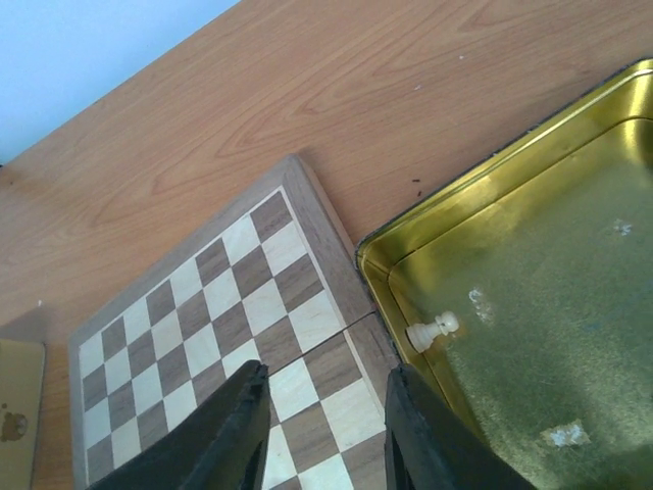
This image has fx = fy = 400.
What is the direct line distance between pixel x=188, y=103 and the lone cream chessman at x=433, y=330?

~36.5 centimetres

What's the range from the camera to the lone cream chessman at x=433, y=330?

~22.3 centimetres

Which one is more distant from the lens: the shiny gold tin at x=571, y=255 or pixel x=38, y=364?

Pixel x=38, y=364

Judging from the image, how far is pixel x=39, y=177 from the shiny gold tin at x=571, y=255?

~67.9 centimetres

